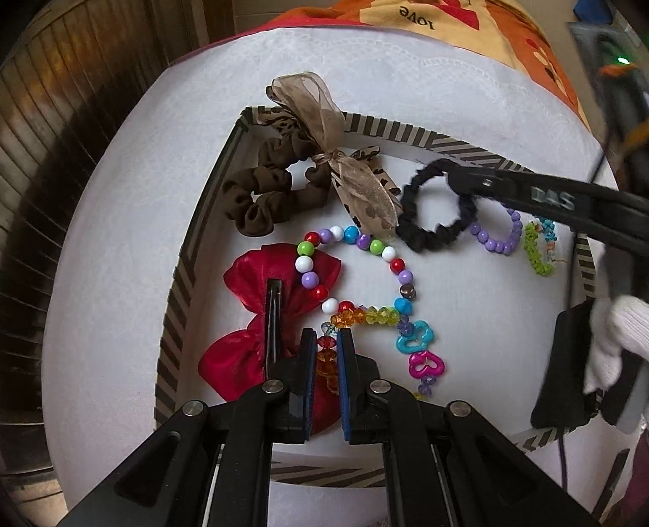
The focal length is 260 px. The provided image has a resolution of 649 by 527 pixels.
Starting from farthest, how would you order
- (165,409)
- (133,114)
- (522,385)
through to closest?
(133,114), (522,385), (165,409)

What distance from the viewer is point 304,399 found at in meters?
0.073

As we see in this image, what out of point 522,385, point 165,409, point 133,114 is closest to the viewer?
point 165,409

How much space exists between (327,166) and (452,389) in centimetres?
16.0

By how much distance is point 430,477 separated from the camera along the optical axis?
39 mm

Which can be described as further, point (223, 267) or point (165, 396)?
point (223, 267)

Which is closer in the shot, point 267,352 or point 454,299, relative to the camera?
point 267,352

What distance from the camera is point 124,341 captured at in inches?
5.08

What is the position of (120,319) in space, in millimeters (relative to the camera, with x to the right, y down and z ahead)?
(-140, 37, 134)

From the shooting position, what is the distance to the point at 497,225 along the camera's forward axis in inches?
7.29

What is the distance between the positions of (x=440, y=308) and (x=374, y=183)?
90 millimetres

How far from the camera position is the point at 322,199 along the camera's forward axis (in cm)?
16.1

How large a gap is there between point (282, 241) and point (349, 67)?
19.8 cm

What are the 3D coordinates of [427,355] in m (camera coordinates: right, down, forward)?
(0.062, 0.055, 0.139)

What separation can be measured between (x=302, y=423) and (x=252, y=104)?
253 mm

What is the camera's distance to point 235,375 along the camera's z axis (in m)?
0.118

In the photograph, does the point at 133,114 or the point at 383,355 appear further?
the point at 133,114

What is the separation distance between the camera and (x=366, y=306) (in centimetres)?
15.2

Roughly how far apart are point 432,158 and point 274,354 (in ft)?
0.628

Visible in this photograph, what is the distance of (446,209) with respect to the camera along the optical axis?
0.184m

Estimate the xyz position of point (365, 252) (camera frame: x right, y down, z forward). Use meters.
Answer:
(0.026, -0.007, 0.164)

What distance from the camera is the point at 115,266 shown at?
0.146 meters

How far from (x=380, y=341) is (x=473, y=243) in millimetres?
108
